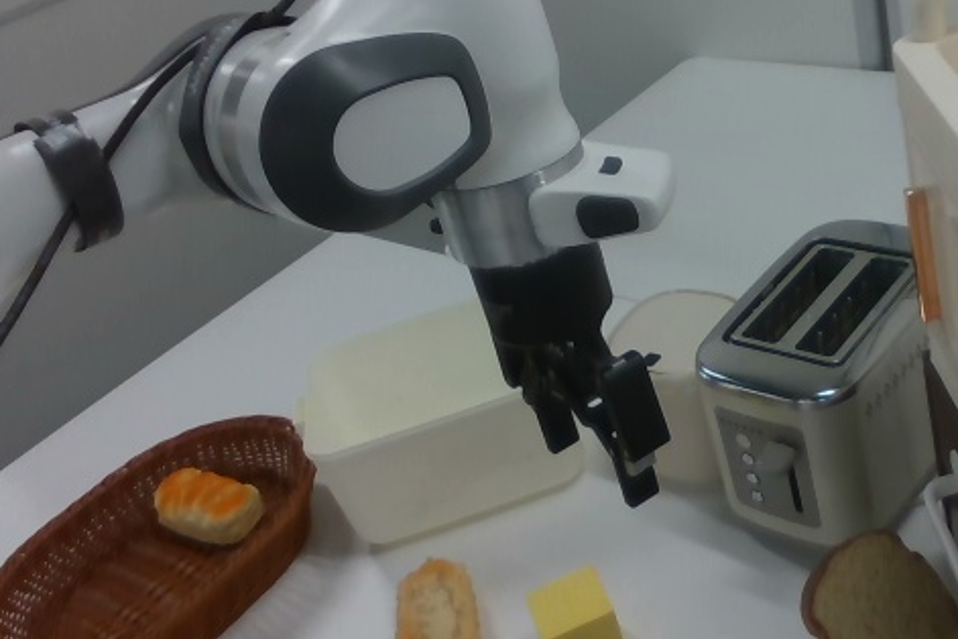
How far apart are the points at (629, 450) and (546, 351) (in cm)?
8.2
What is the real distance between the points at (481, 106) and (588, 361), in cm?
16.7
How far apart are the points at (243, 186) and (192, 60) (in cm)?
8.1
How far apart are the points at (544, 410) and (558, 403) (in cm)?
1.1
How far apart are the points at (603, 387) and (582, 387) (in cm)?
3.2
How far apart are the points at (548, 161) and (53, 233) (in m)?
0.242
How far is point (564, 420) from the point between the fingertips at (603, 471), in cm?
4.8
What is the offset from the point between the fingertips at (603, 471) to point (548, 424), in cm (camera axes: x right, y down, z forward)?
-3.6, -2.7, 2.1
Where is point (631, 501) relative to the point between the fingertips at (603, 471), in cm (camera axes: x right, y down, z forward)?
1.9, 1.1, -4.6
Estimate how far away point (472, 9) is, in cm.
60.0
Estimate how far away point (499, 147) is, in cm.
63.1
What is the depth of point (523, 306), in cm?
67.8
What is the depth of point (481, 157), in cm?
62.8
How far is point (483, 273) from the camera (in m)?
0.687
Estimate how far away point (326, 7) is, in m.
0.585
